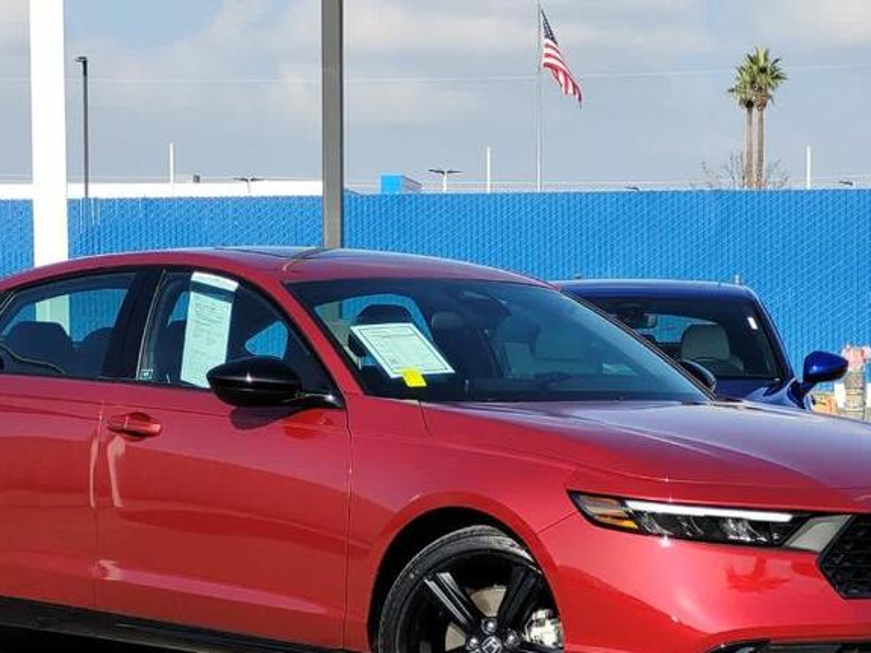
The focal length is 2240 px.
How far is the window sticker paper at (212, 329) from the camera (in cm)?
778.1
